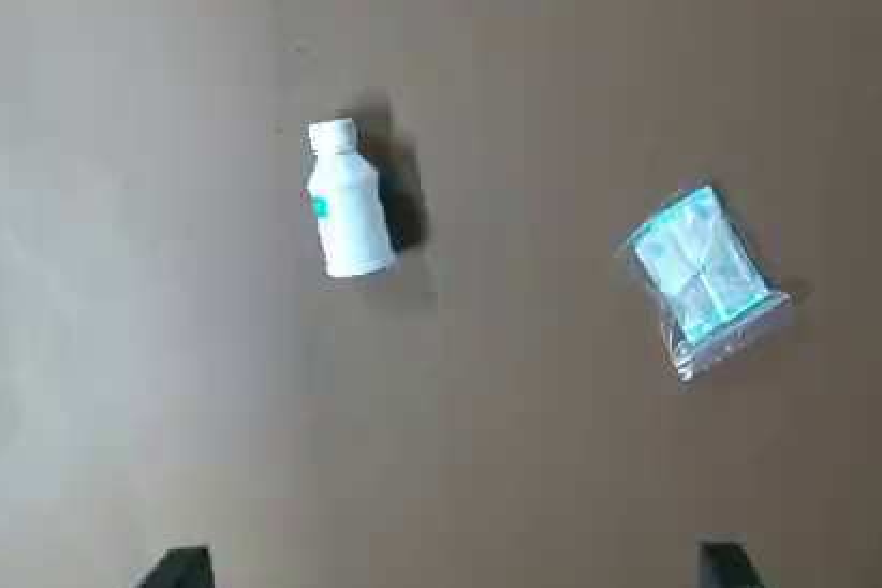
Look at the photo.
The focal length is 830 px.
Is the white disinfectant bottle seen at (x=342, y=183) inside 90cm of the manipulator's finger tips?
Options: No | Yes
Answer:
Yes
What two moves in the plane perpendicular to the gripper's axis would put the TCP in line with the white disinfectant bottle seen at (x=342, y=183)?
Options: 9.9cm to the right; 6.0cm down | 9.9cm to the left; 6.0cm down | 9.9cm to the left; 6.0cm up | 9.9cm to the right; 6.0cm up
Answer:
9.9cm to the left; 6.0cm up
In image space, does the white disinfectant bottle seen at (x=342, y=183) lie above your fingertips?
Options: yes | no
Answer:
yes
